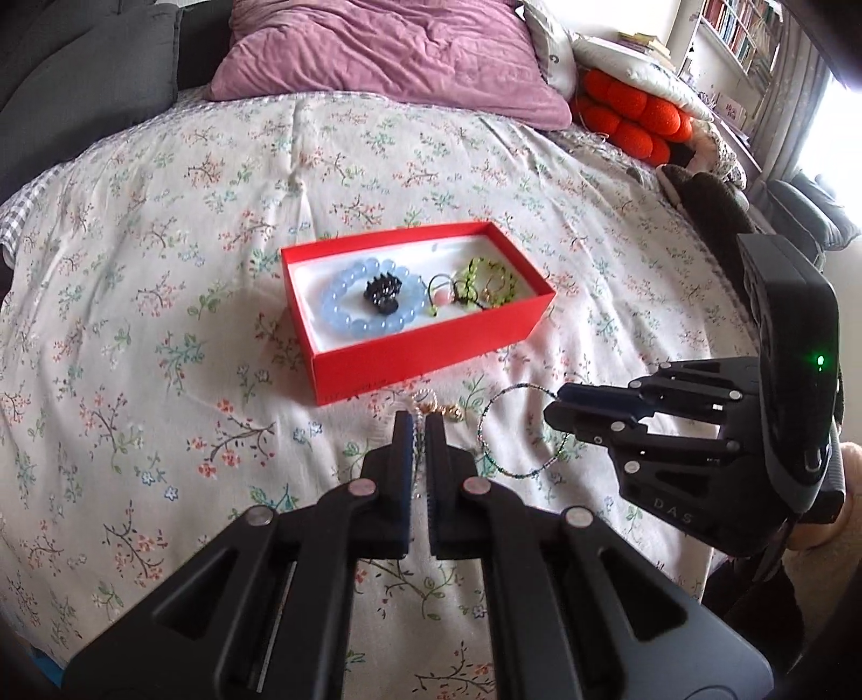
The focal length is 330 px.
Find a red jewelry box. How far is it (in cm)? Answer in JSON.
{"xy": [363, 365], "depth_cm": 18.8}
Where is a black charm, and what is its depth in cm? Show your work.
Position in the image: (384, 287)
Endpoints: (373, 279), (398, 306)
Apparent span = sqrt((398 - 373)^2 + (306 - 279)^2) = 37 px
Real span ≈ 2.5 cm
Distance from the camera = focal length * real span / apparent span = 330 * 2.5 / 37 = 22.3 cm
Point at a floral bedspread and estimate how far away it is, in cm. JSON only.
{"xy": [157, 404], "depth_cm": 17.0}
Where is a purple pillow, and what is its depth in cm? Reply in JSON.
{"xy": [447, 64], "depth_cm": 51.5}
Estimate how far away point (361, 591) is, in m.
0.139
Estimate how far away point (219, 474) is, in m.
0.159
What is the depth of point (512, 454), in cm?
21.2
